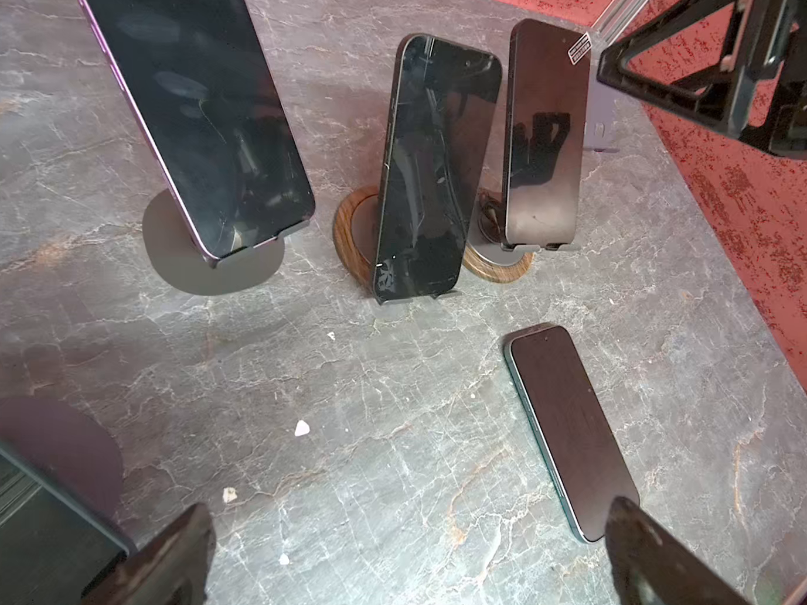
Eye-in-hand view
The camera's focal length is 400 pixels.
the phone stand near <181, 266> side-to-side offset from the fingertips: Left: 14.0 cm.
the purple-edged phone near <162, 2> side-to-side offset from the fingertips: Left: 10.8 cm.
end effector to the purple-edged phone near <162, 2> axial: 15.3 cm.
Image up/down needed from the gripper axis for the purple-edged phone near <162, 2>: Up.
end effector advance needed to reach the phone stand near <181, 266>: 17.0 cm.
